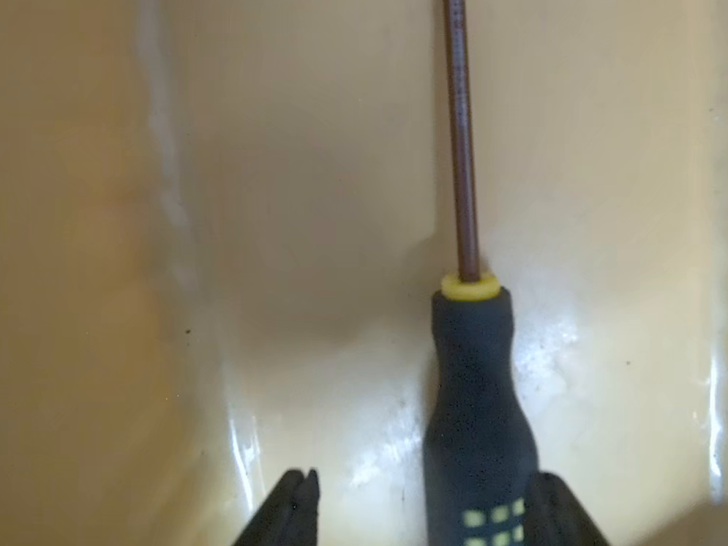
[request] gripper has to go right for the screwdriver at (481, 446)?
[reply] Yep
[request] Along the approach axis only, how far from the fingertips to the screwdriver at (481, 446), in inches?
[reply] Looks like 0.8 in.
